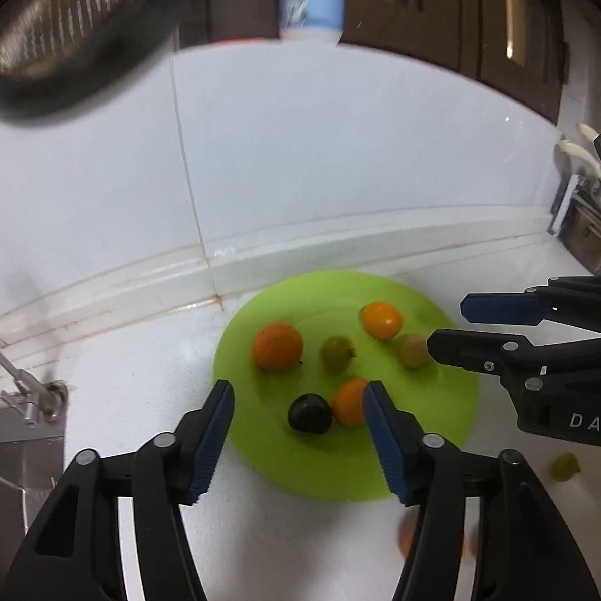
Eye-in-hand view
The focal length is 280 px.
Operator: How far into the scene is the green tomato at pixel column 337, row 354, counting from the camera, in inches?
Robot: 8.3 inches
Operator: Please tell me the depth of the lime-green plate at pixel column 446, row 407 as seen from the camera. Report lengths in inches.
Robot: 7.5 inches
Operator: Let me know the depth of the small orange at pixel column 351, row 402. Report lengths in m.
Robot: 0.179 metres
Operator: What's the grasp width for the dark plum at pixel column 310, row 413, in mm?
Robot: 29 millimetres
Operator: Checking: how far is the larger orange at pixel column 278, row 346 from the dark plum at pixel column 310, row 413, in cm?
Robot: 5.6 centimetres
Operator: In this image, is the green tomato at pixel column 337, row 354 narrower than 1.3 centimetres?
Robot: no
